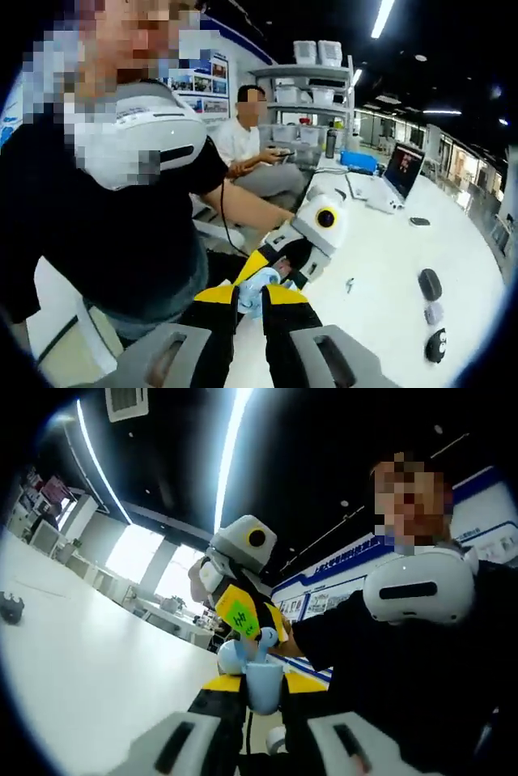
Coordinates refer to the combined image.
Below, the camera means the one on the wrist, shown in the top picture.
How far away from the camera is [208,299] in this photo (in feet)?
0.261

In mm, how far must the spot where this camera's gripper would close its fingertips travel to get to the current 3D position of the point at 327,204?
127

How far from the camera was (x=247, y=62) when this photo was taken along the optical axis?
1970 millimetres

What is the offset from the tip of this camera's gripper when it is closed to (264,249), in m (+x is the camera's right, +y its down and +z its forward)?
(0.002, -0.005, 0.062)

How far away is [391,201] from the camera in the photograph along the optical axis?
0.472 metres

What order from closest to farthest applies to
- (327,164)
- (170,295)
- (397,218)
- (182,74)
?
(170,295)
(397,218)
(327,164)
(182,74)

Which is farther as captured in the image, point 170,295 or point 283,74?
point 283,74

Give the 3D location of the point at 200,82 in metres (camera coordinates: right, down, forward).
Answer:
(-0.557, -1.307, 1.416)

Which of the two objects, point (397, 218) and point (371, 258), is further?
point (397, 218)

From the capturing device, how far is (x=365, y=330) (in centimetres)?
17.9

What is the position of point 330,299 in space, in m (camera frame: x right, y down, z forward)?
(0.140, 0.170, 0.250)

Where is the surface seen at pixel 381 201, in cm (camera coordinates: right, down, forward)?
(46.8, -1.3, 49.3)

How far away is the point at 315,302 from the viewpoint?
0.250 metres

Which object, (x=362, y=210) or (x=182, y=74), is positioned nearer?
(x=362, y=210)

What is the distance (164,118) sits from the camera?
0.143 meters

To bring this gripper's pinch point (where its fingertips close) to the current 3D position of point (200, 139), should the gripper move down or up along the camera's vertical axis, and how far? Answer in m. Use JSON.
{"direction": "up", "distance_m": 0.141}

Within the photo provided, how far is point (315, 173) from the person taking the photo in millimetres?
859

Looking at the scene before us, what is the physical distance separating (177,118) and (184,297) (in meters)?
0.327

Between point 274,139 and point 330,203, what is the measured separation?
217.8 cm

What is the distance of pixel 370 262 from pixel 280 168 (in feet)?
2.825

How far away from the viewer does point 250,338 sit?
0.201 meters

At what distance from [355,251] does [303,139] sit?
6.757 feet

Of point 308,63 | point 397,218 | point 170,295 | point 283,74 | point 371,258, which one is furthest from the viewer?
point 283,74

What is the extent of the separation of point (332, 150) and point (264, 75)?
6.055 ft

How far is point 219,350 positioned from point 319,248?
0.666ft

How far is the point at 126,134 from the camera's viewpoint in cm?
11.7

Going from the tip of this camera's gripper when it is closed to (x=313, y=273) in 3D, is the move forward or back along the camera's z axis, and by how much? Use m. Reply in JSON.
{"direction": "forward", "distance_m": 0.055}
